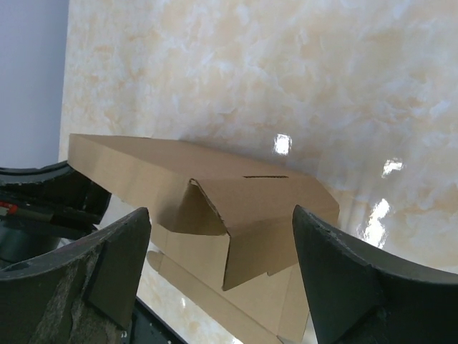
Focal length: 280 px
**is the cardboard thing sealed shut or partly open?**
it's partly open, with its flaps not closed up.

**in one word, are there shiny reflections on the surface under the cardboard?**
yes

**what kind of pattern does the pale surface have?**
marbled, mottled beige and white

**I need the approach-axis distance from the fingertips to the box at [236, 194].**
1.6 centimetres

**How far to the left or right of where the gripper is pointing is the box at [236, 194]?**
0.8 centimetres right

